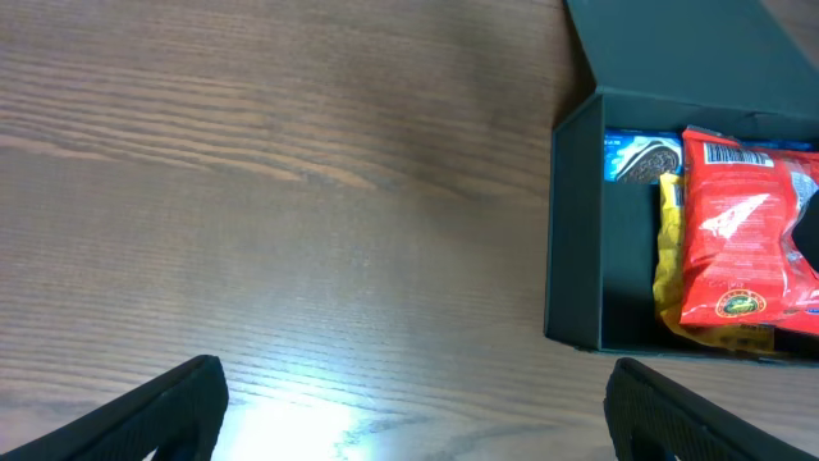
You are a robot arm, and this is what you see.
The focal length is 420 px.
Left or right: where is the yellow snack packet relative to the jaws? -> right
How far does the TCP still need to travel forward to reach the level of the yellow snack packet? -> ~0.18 metres
